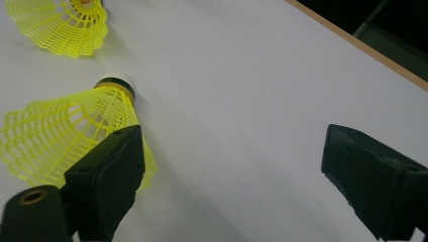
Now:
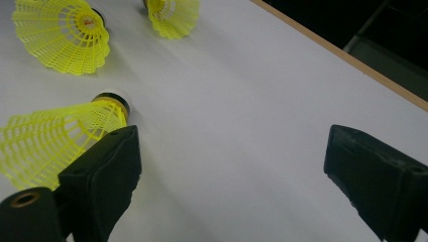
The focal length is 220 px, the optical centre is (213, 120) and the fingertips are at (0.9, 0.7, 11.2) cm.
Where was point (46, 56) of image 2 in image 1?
[41, 37]
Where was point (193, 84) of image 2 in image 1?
[196, 67]
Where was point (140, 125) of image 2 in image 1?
[144, 111]
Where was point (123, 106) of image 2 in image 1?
[128, 91]
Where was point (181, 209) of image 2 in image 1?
[190, 198]
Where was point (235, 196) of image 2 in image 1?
[242, 186]
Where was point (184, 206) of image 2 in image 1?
[193, 195]
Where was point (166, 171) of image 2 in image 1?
[173, 159]
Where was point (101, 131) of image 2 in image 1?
[108, 118]
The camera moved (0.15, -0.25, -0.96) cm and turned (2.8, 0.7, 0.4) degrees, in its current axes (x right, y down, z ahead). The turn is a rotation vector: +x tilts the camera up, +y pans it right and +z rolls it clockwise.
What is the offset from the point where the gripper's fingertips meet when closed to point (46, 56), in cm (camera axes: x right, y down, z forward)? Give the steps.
Match in image 1: (41, 37)
Lens distortion: small
Without the rotation = (41, 37) rotated by (-2.8, -0.7, -0.4) degrees = (39, 50)
Parallax in x = 39 − 46 = -7 px, too small to triangulate
Estimated depth ≈ 18.3 cm
Right of the camera = (x − centre x) × depth / focal length = (46 − 213) × 18.3 / 220 = -13.9 cm
Down from the camera = (y − centre y) × depth / focal length = (56 − 120) × 18.3 / 220 = -5.3 cm
From the fingertips = (right, down, depth) − fingertips = (-13.9, -5.3, 18.3) − (0.9, 0.7, 11.2) = (-14.8, -6.0, 7.1) cm
Between the fingers? no
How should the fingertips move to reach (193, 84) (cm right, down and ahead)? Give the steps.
Match in image 1: (196, 67)
Lens distortion: small
Without the rotation = (196, 67) rotated by (-2.8, -0.7, -0.4) degrees = (193, 78)
Parallax in y = 78 − 84 = -6 px, too small to triangulate
Estimated depth ≈ 22.1 cm
Right of the camera = (x − centre x) × depth / focal length = (193 − 213) × 22.1 / 220 = -2.0 cm
Down from the camera = (y − centre y) × depth / focal length = (84 − 120) × 22.1 / 220 = -3.6 cm
From the fingertips = (right, down, depth) − fingertips = (-2.0, -3.6, 22.1) − (0.9, 0.7, 11.2) = (-2.9, -4.3, 10.9) cm
Between the fingers? no
